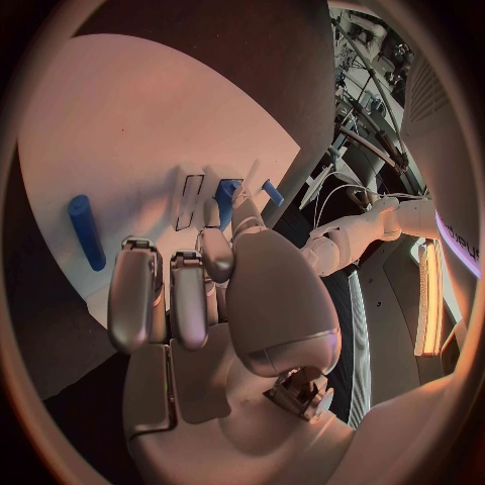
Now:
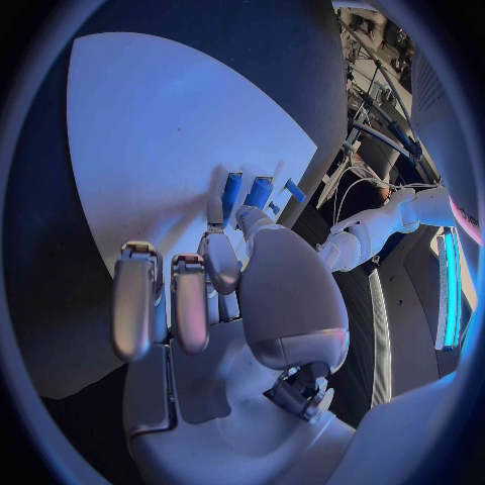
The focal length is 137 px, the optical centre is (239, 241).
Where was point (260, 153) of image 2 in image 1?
[231, 152]
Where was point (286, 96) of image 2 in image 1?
[264, 91]
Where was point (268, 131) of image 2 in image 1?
[240, 129]
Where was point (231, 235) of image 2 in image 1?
hidden
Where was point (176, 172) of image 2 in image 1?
[129, 175]
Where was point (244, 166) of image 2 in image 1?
[209, 166]
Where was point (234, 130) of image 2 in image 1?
[198, 127]
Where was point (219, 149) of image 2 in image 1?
[179, 147]
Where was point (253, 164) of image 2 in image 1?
[222, 164]
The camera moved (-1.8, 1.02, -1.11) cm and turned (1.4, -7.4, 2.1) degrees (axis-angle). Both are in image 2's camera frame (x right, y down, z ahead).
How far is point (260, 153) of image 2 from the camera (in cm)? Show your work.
Same point in image 1: (231, 152)
Lens distortion: too large to triangulate
Depth by eye ≈ 14.2 cm
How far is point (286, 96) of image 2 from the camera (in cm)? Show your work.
Same point in image 1: (264, 91)
Lens distortion: too large to triangulate
Depth by eye ≈ 11.1 cm
